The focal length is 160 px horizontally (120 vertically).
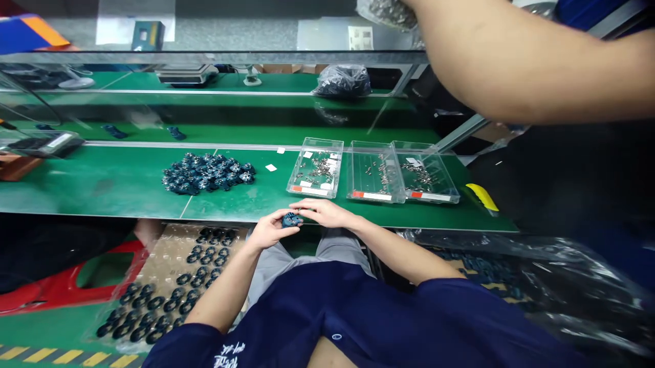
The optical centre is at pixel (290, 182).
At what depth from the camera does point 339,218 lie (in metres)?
0.332

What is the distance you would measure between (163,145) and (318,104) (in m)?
0.951

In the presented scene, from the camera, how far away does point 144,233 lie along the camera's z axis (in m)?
0.868

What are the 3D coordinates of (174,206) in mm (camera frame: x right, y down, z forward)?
(-389, 106, 537)

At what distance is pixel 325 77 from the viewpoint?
892 mm

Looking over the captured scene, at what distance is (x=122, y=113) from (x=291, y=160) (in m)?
2.052

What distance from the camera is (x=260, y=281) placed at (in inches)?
19.59

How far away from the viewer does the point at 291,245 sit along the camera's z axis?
3.571ft

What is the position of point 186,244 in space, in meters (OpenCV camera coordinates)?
(-0.522, 0.406, 0.799)

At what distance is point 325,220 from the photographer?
1.114 ft

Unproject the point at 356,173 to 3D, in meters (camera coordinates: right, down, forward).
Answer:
(0.252, -0.051, 0.617)

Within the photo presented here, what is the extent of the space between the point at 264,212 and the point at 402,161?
0.609 meters

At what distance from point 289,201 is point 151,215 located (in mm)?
448

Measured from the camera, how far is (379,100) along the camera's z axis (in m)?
1.008

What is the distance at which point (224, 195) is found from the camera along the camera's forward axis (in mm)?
560

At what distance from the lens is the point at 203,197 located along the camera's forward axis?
558mm

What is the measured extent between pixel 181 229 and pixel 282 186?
68.6 centimetres
